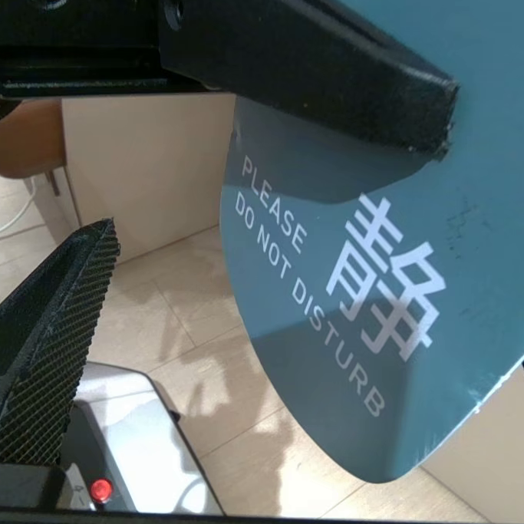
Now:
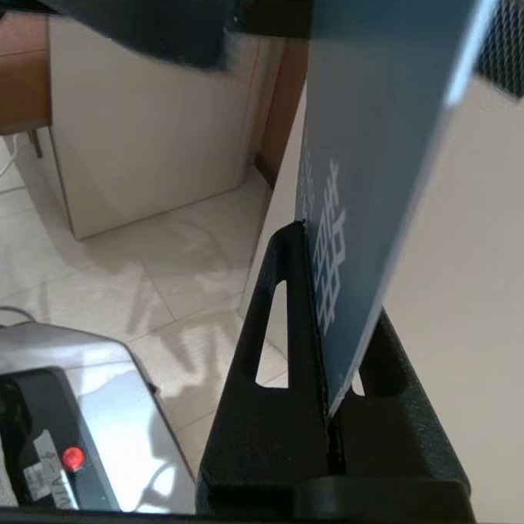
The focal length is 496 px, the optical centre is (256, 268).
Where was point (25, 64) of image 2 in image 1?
[39, 108]
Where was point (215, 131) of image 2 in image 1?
[225, 158]
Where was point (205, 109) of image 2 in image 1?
[214, 137]
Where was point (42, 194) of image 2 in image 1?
[62, 230]
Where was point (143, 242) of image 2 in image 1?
[161, 271]
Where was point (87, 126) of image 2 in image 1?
[101, 163]
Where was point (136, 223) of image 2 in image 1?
[153, 252]
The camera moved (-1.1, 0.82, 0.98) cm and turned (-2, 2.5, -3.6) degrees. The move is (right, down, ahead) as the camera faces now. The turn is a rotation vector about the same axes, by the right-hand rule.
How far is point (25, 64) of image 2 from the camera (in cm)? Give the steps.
Same point in image 1: (39, 108)
Lens distortion: small
With the camera's turn undone = (39, 108) rotated by (2, -2.5, 3.6) degrees = (21, 71)
Parallax in y = 71 - 64 = 7 px, too small to triangulate
Depth by eye ~ 72.6 cm
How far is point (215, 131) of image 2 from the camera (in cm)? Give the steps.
Same point in image 1: (225, 158)
Lens distortion: small
With the camera's turn undone = (225, 158) rotated by (2, -2.5, 3.6) degrees = (210, 137)
Parallax in y = 137 - 131 = 6 px, too small to triangulate
Depth by eye ~ 103.0 cm
